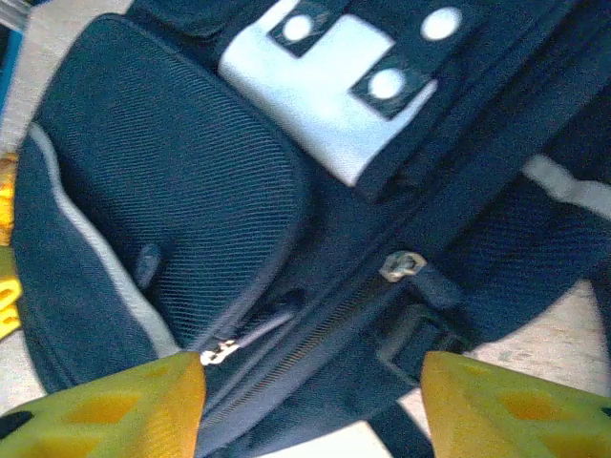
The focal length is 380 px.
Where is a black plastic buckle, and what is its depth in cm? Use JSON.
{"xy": [418, 331], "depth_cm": 15.4}
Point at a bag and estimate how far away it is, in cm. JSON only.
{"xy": [312, 195], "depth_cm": 14.9}
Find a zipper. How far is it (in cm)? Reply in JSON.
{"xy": [402, 264], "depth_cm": 14.4}
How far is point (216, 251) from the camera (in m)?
0.156
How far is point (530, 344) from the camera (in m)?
0.194
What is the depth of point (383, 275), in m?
0.149
